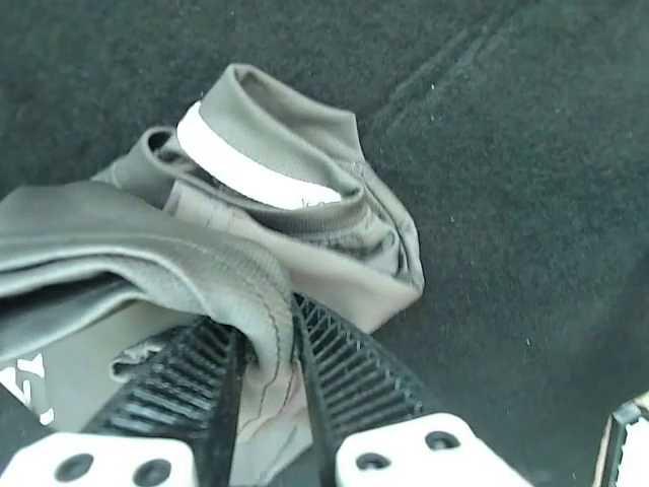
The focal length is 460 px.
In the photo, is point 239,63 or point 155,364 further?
point 239,63

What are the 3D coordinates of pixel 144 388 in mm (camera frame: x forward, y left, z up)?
(89, 32, -29)

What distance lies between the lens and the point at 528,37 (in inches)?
6.53

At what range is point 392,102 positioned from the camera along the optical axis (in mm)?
171

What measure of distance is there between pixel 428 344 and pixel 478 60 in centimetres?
12.0

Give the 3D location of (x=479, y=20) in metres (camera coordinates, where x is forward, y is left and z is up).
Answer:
(0.163, -0.059, 0.076)

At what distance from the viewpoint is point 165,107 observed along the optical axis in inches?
6.76

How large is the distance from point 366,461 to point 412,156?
12.6cm

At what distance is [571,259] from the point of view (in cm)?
19.7

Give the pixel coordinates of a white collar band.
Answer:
(266, 187)

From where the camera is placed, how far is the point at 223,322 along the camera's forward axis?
11.6 centimetres

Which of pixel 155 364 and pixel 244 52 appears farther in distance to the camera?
pixel 244 52

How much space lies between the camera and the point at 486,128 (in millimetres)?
175

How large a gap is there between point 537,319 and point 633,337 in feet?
0.16

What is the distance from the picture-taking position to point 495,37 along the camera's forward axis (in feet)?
0.54

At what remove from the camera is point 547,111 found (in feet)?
0.58

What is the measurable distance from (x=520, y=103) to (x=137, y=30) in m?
0.14
